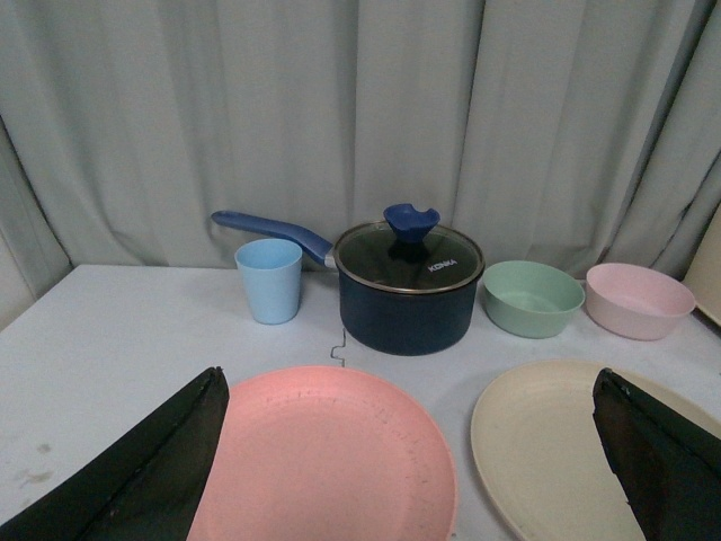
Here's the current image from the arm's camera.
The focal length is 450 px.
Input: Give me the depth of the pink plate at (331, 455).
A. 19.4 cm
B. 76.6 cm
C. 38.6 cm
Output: C
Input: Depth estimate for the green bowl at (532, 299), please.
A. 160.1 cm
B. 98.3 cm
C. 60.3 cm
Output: C
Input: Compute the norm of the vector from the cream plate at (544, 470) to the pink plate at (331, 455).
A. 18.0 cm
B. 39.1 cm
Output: A
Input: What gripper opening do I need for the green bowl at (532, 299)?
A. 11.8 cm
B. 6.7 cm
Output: A
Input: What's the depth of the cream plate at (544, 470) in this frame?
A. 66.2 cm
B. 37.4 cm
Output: B
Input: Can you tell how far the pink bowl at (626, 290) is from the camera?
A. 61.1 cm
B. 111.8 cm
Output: A
